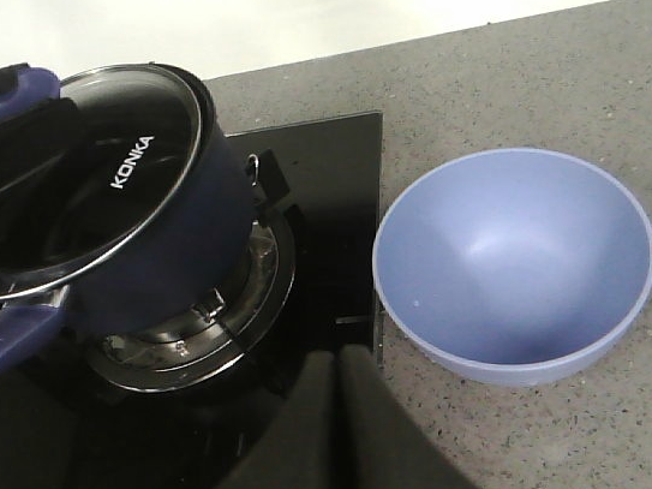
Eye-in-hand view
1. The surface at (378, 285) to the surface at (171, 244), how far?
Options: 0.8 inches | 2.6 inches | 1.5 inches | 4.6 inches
4.6 inches
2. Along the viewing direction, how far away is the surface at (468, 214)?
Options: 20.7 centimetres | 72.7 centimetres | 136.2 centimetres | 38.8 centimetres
38.8 centimetres
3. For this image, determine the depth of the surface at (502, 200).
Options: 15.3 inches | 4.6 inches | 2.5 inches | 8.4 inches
15.3 inches
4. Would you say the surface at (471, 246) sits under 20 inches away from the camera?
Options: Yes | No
Yes
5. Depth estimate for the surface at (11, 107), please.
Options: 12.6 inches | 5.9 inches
12.6 inches
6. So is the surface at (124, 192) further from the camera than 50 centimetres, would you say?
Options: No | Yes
No
